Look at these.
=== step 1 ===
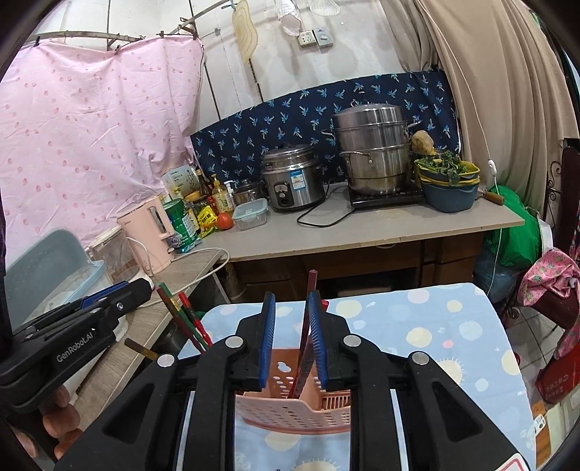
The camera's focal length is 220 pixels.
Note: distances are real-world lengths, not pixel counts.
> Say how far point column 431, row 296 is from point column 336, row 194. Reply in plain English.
Somewhere around 0.718 meters.
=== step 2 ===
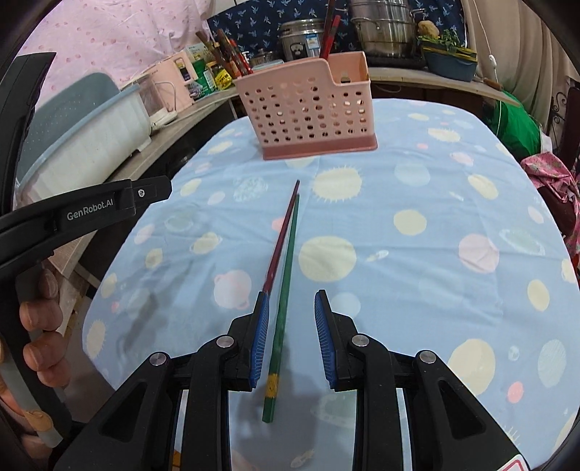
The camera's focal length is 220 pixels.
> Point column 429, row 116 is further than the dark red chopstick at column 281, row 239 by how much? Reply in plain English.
About 0.112 meters further away.
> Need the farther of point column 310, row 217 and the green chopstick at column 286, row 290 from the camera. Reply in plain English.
Point column 310, row 217 is further away.
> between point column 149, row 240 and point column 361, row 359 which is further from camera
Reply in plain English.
The more distant is point column 149, row 240.
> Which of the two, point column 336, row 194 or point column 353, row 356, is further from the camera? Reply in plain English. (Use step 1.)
Farther: point column 336, row 194
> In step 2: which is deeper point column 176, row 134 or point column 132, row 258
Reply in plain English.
Looks like point column 176, row 134.
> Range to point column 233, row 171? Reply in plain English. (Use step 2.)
Depth: 0.354 meters.
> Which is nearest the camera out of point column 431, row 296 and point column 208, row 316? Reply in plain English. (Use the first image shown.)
Point column 431, row 296 is closer to the camera.
